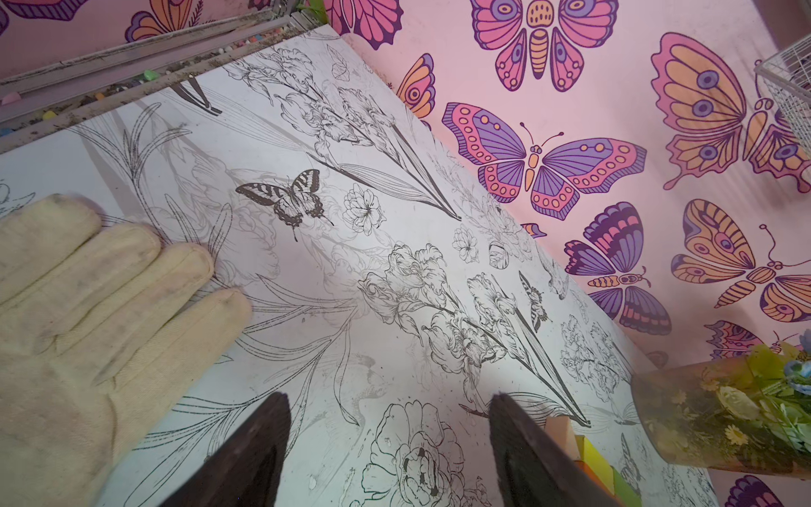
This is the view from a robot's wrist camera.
- Give the two-axis move, ignoring depth, that centers the gripper on the tan triangle @ x=559, y=428.
- Right by 7.9 inches and down by 9.8 inches.
- For the next grasp on the cream glove @ x=88, y=328, shift left or shift right?
- Left.
- Would moving the gripper 1 inch in its pointing direction leave it still before the cream glove @ x=88, y=328? (yes/no)
- Yes.
- Along the approach direction, how far is the tan triangle @ x=559, y=428 past the fingertips?
- 6.0 inches.
